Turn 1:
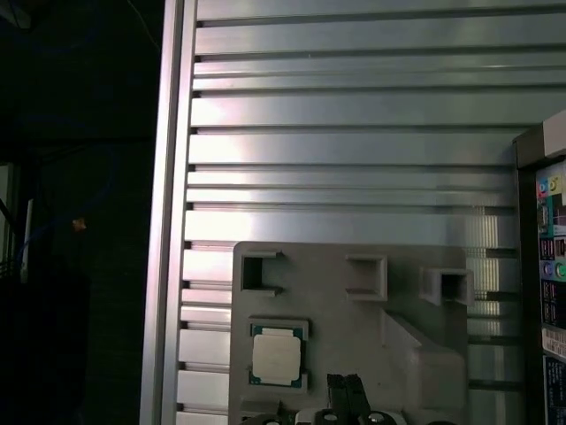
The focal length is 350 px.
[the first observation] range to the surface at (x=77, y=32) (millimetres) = 1319
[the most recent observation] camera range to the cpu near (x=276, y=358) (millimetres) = 315
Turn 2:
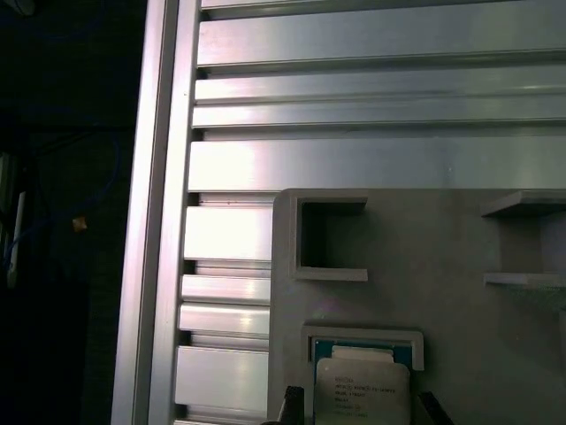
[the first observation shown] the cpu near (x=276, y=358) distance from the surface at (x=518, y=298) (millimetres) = 227
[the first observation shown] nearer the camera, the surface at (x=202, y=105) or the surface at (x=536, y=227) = surface at (x=536, y=227)
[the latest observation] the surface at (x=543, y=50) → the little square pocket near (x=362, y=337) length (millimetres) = 182
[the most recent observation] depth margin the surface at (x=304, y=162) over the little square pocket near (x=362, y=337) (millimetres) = 27
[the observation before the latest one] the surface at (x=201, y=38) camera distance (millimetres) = 373
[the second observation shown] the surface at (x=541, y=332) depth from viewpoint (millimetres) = 169
